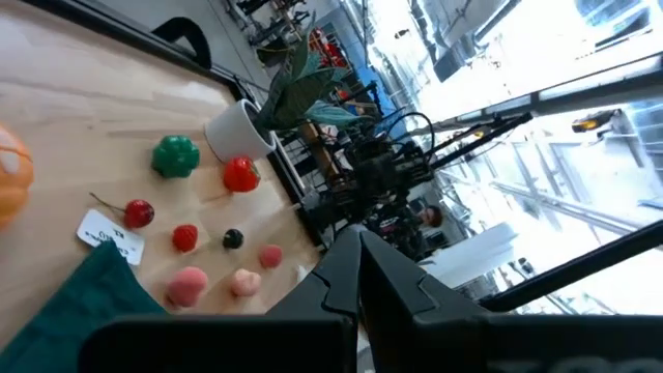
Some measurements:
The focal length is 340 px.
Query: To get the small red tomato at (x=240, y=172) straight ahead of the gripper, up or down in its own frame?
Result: down
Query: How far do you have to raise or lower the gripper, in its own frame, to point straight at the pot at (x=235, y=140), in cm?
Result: 4.9 centimetres down
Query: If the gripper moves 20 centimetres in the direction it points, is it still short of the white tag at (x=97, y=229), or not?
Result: no
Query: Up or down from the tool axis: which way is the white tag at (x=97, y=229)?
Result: down
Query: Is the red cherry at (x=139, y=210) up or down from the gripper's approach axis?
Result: down
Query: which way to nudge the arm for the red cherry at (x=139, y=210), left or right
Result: left
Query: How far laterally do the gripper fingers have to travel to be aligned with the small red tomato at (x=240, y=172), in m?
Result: 0.147 metres left
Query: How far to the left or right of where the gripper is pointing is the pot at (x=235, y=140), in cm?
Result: 16.2 centimetres left
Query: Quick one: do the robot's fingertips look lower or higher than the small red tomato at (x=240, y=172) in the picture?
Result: lower
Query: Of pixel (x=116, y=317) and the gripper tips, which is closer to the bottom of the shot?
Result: pixel (x=116, y=317)
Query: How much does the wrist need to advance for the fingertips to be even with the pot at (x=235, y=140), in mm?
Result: around 414 millimetres
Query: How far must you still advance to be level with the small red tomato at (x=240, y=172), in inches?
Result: around 14.7 inches
